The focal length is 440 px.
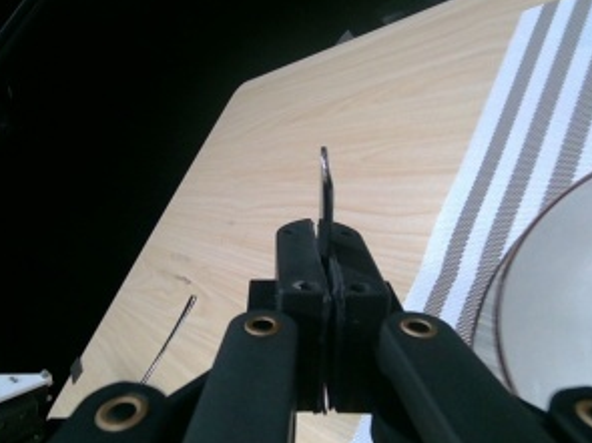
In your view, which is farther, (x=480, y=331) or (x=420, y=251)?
(x=420, y=251)

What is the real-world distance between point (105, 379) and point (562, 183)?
516 mm

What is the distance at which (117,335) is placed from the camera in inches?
22.16

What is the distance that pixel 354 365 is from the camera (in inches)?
3.17

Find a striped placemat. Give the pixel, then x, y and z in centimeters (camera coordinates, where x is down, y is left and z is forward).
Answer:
(550,103), at (-7.4, -15.8, 27.9)

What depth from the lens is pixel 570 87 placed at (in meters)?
0.276

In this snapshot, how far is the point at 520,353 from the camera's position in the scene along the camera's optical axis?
0.492 ft

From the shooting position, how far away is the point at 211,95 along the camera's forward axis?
4.369 feet

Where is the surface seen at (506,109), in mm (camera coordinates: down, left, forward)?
(-76, -142, 302)

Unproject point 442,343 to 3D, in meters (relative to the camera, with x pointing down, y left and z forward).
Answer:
(0.019, -0.022, 0.068)

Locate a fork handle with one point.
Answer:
(324, 195)

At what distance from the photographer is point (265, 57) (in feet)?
4.688

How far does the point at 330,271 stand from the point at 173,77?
1.295 meters

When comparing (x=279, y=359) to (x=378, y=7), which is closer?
(x=279, y=359)

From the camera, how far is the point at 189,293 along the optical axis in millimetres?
481

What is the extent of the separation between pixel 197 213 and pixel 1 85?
30.31 inches

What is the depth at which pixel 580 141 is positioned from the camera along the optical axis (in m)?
0.252

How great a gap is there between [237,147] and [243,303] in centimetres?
27.5

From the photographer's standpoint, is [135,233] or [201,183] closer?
[201,183]
